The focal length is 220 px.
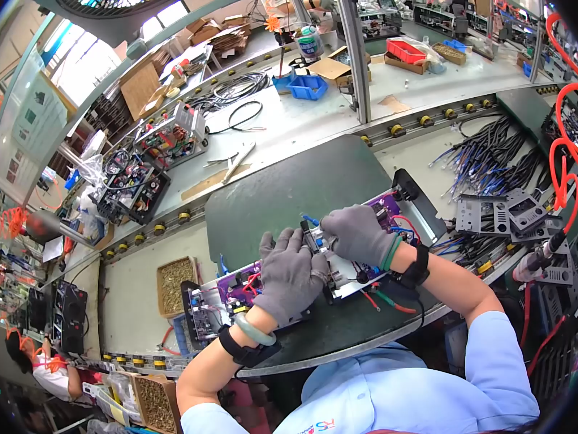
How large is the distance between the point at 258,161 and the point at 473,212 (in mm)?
753

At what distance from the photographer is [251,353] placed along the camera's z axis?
28.2 cm

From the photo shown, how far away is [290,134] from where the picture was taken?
2.580 ft

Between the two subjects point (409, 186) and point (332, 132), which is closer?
point (409, 186)

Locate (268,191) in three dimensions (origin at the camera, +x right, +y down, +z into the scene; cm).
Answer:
(-6.5, -8.0, 69.4)

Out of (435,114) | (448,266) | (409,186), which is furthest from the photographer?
(435,114)

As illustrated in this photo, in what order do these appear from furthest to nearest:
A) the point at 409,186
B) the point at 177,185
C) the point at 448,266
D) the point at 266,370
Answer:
1. the point at 177,185
2. the point at 266,370
3. the point at 409,186
4. the point at 448,266

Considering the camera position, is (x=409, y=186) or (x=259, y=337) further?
(x=409, y=186)

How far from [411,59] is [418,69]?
0.063 meters

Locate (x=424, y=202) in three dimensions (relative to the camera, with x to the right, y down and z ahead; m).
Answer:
(0.253, -0.026, 0.355)

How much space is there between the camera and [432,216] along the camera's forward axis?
1.120ft

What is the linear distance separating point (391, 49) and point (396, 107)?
0.459 m

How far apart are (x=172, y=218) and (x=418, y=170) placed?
0.970 meters

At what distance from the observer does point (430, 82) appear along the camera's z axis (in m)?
0.726

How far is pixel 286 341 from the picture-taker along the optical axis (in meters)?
0.491

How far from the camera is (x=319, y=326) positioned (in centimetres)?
47.6

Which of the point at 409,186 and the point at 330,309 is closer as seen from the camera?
the point at 409,186

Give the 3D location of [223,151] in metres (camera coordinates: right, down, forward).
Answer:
(-0.268, -0.270, 0.857)

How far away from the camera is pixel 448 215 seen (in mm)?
554

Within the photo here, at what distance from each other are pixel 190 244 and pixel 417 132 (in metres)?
0.976

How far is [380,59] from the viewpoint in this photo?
2.862 ft

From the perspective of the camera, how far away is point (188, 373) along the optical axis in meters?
0.258

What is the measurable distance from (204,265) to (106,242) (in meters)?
0.692
